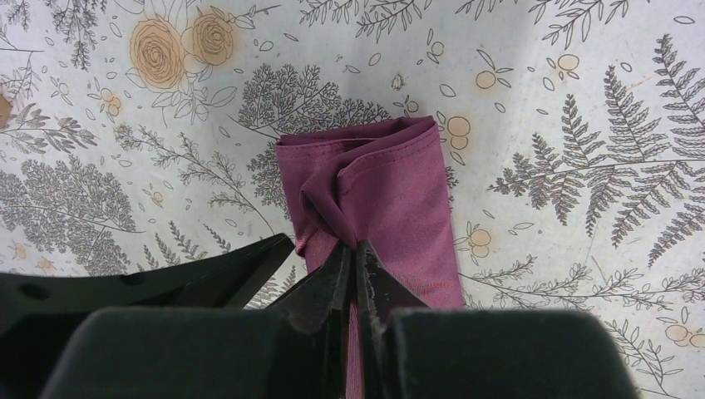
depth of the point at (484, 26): 15.8 cm
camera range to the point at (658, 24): 14.1 cm
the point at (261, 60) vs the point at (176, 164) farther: The point at (176, 164)
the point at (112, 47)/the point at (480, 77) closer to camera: The point at (480, 77)
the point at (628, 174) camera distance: 16.1 cm
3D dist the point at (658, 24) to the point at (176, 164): 25.8 cm
